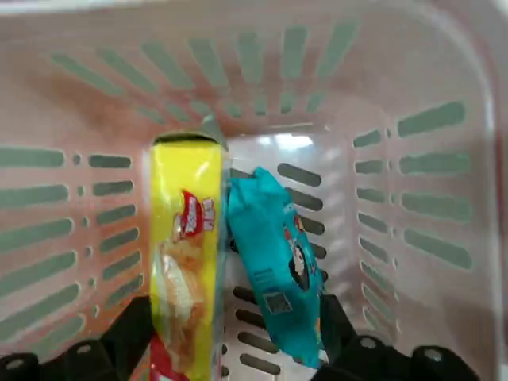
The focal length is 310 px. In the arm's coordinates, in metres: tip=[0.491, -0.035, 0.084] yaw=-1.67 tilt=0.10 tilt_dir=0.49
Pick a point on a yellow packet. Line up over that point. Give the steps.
Yellow packet: pixel (187, 262)
Going straight down, the gripper lands at: (245, 275)
Offset right in the picture ≈ -0.021 m
Offset up in the picture ≈ 0.024 m
Picture right, in the arm's axes = (cos(yaw), sin(yaw)) = (cos(-1.67), sin(-1.67)) = (-0.099, -0.995)
Picture up, in the arm's axes = (-sin(yaw), cos(yaw)) = (0.995, -0.099)
Move = offset right × picture right + offset up × picture up = -0.021 × (-0.099, -0.995) + 0.024 × (0.995, -0.099) = (0.026, 0.019) m
New position = tip + move = (0.491, -0.035) + (0.026, 0.019) = (0.517, -0.016) m
Distance to move = √(0.026² + 0.019²) = 0.032 m
Lined up already (within 0.02 m)? 0.032 ≥ 0.02, so no
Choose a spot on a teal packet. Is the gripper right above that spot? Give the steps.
Teal packet: pixel (277, 262)
Going straight down, the gripper lands at: (245, 275)
Offset right in the picture ≈ 0.020 m
Offset up in the picture ≈ 0.011 m
Picture right, in the arm's axes = (cos(yaw), sin(yaw)) = (cos(-1.67), sin(-1.67)) = (-0.099, -0.995)
Picture up, in the arm's axes = (-sin(yaw), cos(yaw)) = (0.995, -0.099)
Move = offset right × picture right + offset up × picture up = 0.020 × (-0.099, -0.995) + 0.011 × (0.995, -0.099) = (0.009, -0.021) m
New position = tip + move = (0.491, -0.035) + (0.009, -0.021) = (0.500, -0.056) m
Distance to move = √(0.009² + (-0.021)²) = 0.023 m
Lined up (within 0.02 m)? 0.023 ≥ 0.02, so no
